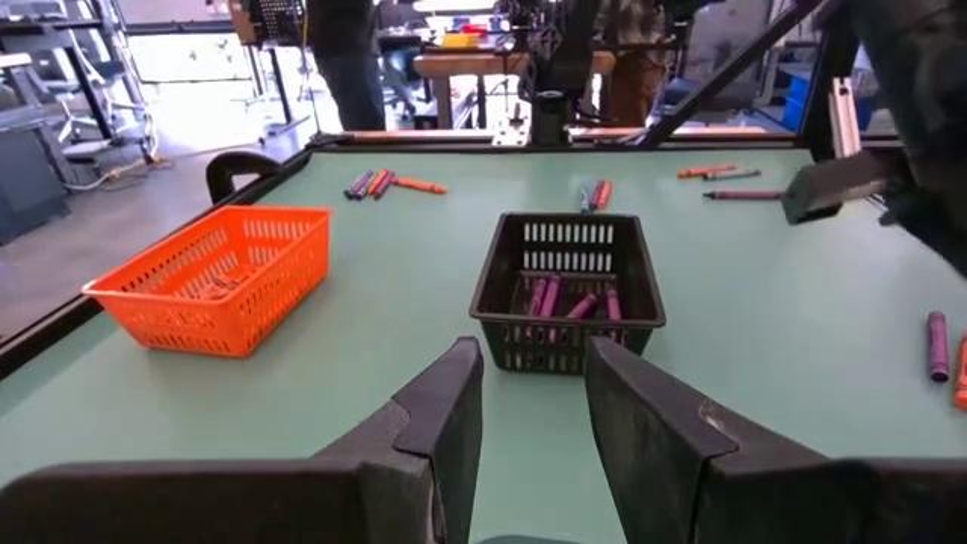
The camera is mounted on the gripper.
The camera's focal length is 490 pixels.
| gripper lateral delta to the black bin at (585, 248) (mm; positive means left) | -71 |
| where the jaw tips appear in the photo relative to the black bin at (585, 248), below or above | below |
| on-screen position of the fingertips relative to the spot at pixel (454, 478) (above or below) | above |
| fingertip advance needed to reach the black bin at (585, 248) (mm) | 303 |
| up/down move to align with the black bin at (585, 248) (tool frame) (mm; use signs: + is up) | -65 |
